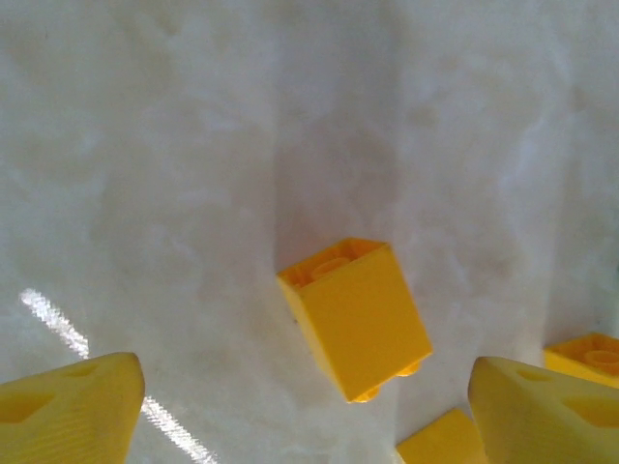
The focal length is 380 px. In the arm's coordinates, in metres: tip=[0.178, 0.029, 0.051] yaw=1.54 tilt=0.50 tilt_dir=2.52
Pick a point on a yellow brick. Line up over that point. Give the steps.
Yellow brick: pixel (357, 314)
Going straight down, the gripper lands at: (269, 324)
Offset right in the picture ≈ 0.019 m
Offset up in the picture ≈ 0.011 m
Picture right, in the arm's axes = (cos(yaw), sin(yaw)) = (cos(1.54), sin(1.54)) = (0.031, 1.000)
Picture up, in the arm's axes = (-sin(yaw), cos(yaw)) = (-1.000, 0.031)
Move = offset right × picture right + offset up × picture up = 0.019 × (0.031, 1.000) + 0.011 × (-1.000, 0.031) = (-0.010, 0.019) m
New position = tip + move = (0.178, 0.029) + (-0.010, 0.019) = (0.168, 0.048) m
Length of the move = √((-0.010)² + 0.019²) = 0.021 m
Lined up before moving (within 0.02 m)? 0.021 ≥ 0.02, so no
